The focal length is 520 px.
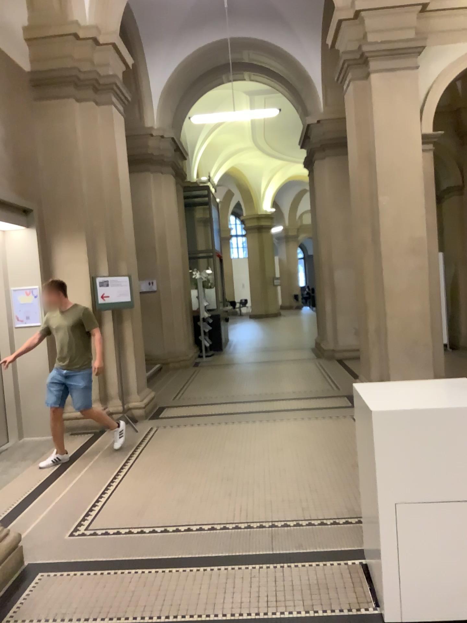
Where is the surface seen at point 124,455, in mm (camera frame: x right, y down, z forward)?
(-1055, 1389, 4984)

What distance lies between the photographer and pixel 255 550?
10.1 feet

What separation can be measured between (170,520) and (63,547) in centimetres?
70

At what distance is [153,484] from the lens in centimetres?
423

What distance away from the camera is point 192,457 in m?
4.80

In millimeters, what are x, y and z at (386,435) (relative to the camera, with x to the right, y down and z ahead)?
(666, 551, 2281)

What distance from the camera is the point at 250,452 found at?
4.81 meters

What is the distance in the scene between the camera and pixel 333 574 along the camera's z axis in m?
2.77

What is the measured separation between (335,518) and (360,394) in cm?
124

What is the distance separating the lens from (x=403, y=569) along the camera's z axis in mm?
2320

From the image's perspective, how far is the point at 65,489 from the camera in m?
4.24

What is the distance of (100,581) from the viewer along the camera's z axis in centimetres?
288

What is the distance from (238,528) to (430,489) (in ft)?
4.95

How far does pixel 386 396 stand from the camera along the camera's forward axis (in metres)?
2.45

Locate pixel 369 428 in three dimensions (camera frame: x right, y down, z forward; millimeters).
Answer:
(609, 534, 2346)
